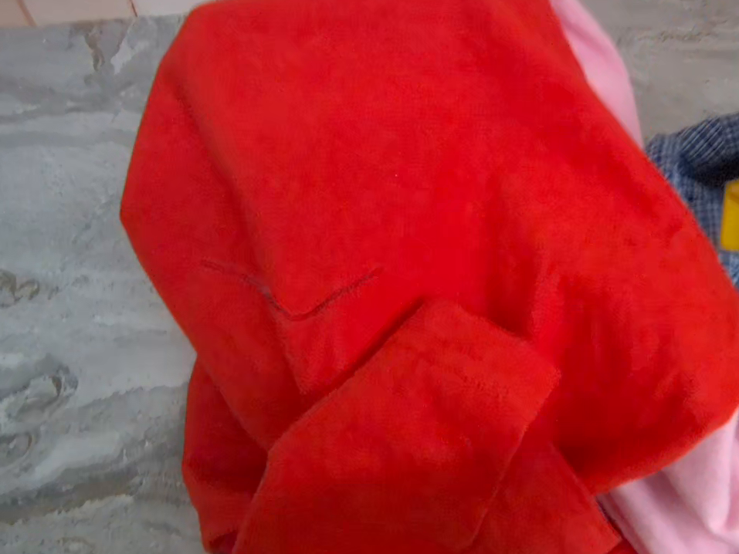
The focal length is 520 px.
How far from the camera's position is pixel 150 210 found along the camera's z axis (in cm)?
22.2

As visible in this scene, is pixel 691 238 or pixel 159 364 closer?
pixel 691 238

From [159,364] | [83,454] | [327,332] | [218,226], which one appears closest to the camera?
[327,332]

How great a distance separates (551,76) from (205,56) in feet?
0.402

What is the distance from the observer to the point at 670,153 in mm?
307

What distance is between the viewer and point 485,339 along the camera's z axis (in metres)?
0.155

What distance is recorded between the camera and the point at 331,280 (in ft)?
0.597

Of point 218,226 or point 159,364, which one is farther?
point 159,364

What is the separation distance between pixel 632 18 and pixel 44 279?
0.531 m

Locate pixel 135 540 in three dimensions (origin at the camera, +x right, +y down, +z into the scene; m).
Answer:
(-0.096, 0.107, 0.257)

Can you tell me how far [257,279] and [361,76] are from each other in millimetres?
77

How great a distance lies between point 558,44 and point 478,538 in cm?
16.8

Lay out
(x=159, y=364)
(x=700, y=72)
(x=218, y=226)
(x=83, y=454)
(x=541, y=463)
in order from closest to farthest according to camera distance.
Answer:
(x=541, y=463) → (x=218, y=226) → (x=83, y=454) → (x=159, y=364) → (x=700, y=72)

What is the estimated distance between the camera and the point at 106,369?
0.302m

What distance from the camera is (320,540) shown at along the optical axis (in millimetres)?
162

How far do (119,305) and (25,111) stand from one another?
0.545 feet

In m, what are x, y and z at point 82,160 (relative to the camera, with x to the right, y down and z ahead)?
(-0.172, -0.069, 0.381)

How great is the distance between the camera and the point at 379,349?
0.172m

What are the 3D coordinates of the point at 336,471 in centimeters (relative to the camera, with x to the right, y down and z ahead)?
(-0.8, 5.4, 16.0)

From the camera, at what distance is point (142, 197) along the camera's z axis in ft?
0.733

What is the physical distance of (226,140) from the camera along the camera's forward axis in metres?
0.195

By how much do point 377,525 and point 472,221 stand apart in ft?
0.316

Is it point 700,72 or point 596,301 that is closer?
point 596,301
